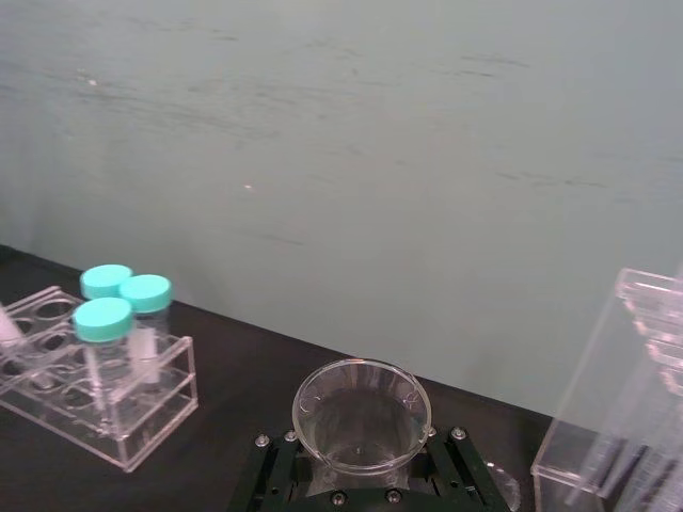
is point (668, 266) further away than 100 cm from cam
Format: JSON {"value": false}
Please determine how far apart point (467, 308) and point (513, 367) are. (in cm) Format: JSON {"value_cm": 13.5}
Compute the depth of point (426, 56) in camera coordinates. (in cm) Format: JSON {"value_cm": 55.4}
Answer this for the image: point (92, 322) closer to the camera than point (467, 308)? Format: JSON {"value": true}
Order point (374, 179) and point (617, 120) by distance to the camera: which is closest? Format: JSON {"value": "point (617, 120)"}
